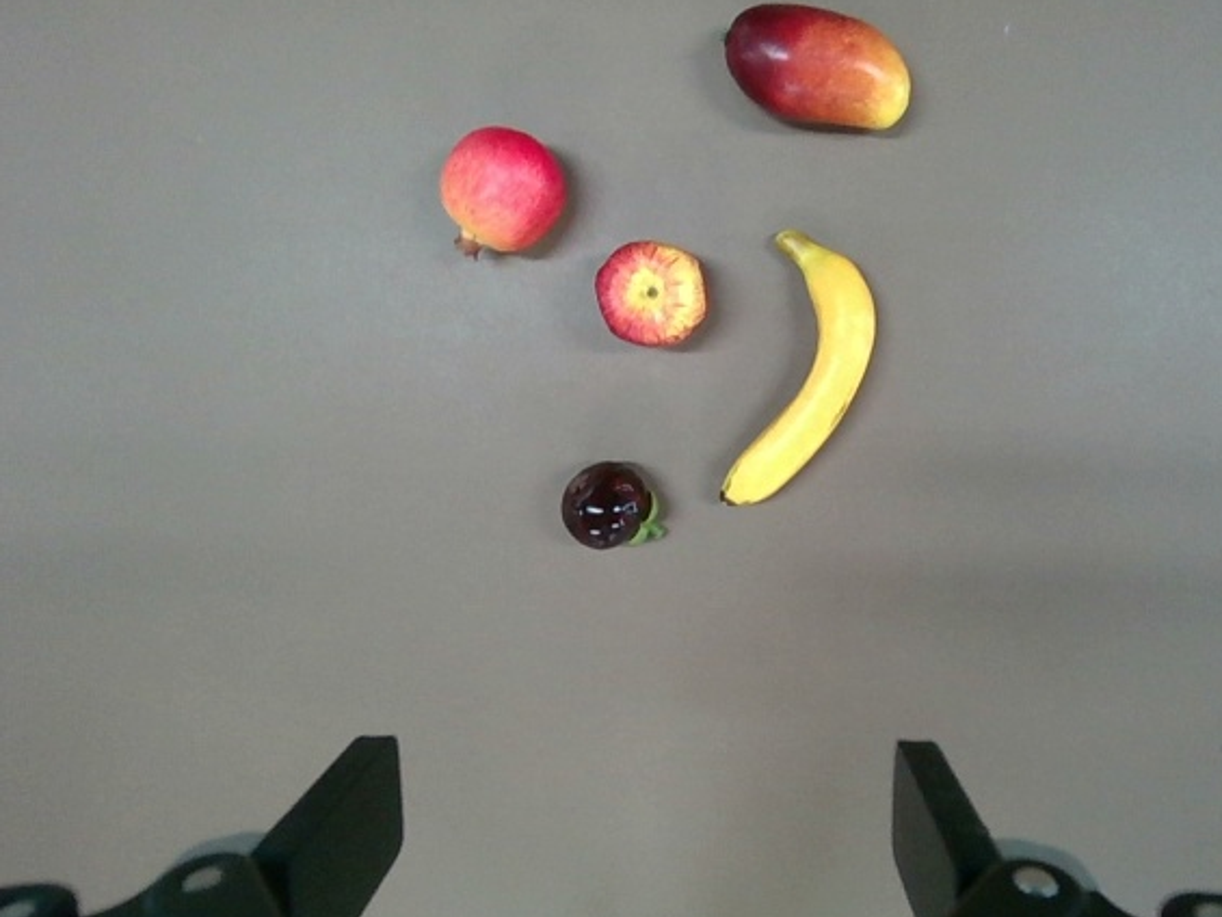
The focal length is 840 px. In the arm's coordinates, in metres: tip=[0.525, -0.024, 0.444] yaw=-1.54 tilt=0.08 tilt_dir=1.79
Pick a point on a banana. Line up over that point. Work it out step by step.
Banana: pixel (838, 290)
Spot straight below the gripper: (732, 495)
Error right in the picture ≈ 0.072 m
Error up in the picture ≈ 0.135 m
Picture right, in the arm's axes = (cos(yaw), sin(yaw)) = (cos(-1.54), sin(-1.54)) = (0.031, -1.000)
Picture up, in the arm's axes = (-sin(yaw), cos(yaw)) = (1.000, 0.031)
Move = error right * picture right + error up * picture up = 0.072 * (0.031, -1.000) + 0.135 * (1.000, 0.031) = (0.137, -0.068) m
Target = tip + move = (0.525, -0.024) + (0.137, -0.068) = (0.662, -0.092) m
Length of the move = sqrt(0.137^2 + (-0.068)^2) = 0.153 m
Already lined up (within 0.02 m)? 0.153 >= 0.02, so no
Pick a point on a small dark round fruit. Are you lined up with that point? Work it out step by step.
Small dark round fruit: pixel (608, 500)
Spot straight below the gripper: (732, 495)
Error right in the picture ≈ -0.082 m
Error up in the picture ≈ 0.000 m
Picture right, in the arm's axes = (cos(yaw), sin(yaw)) = (cos(-1.54), sin(-1.54)) = (0.031, -1.000)
Picture up, in the arm's axes = (-sin(yaw), cos(yaw)) = (1.000, 0.031)
Move = error right * picture right + error up * picture up = -0.082 * (0.031, -1.000) + 0.000 * (1.000, 0.031) = (-0.003, 0.082) m
Target = tip + move = (0.525, -0.024) + (-0.003, 0.082) = (0.522, 0.058) m
Length of the move = sqrt((-0.003)^2 + 0.082^2) = 0.082 m
Lined up (within 0.02 m)? 0.082 >= 0.02, so no
